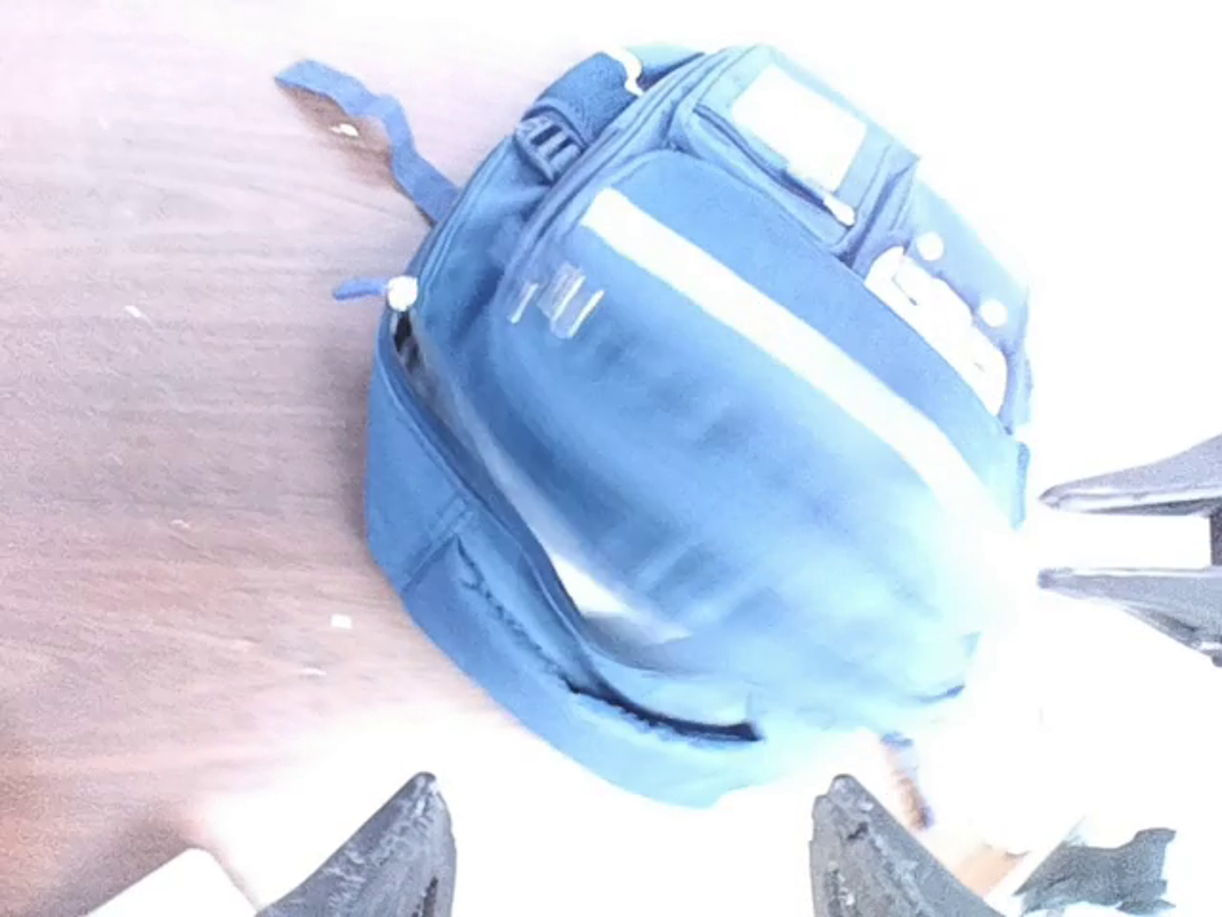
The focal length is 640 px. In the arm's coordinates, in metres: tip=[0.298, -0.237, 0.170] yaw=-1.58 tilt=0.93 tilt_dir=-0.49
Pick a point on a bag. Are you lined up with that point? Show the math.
Bag: pixel (697, 392)
Spot straight below the gripper: (410, 744)
Gap right in the picture ≈ 0.052 m
Gap up in the picture ≈ 0.110 m
Picture right, in the arm's axes = (cos(yaw), sin(yaw)) = (cos(-1.58), sin(-1.58)) = (-0.009, -1.000)
Picture up, in the arm's axes = (-sin(yaw), cos(yaw)) = (1.000, -0.009)
Move = gap right * picture right + gap up * picture up = 0.052 * (-0.009, -1.000) + 0.110 * (1.000, -0.009) = (0.110, -0.053) m
Target = tip + move = (0.298, -0.237) + (0.110, -0.053) = (0.408, -0.290) m
Distance to move = sqrt(0.110^2 + (-0.053)^2) = 0.122 m
Lined up (within 0.02 m)? 0.122 >= 0.02, so no
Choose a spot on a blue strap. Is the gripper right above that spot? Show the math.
Blue strap: pixel (422, 182)
Spot straight below the gripper: (410, 744)
Gap right in the picture ≈ -0.032 m
Gap up in the picture ≈ 0.256 m
Picture right, in the arm's axes = (cos(yaw), sin(yaw)) = (cos(-1.58), sin(-1.58)) = (-0.009, -1.000)
Picture up, in the arm's axes = (-sin(yaw), cos(yaw)) = (1.000, -0.009)
Move = gap right * picture right + gap up * picture up = -0.032 * (-0.009, -1.000) + 0.256 * (1.000, -0.009) = (0.256, 0.030) m
Target = tip + move = (0.298, -0.237) + (0.256, 0.030) = (0.554, -0.207) m
Distance to move = sqrt(0.256^2 + 0.030^2) = 0.258 m
Lined up (within 0.02 m)? 0.258 >= 0.02, so no
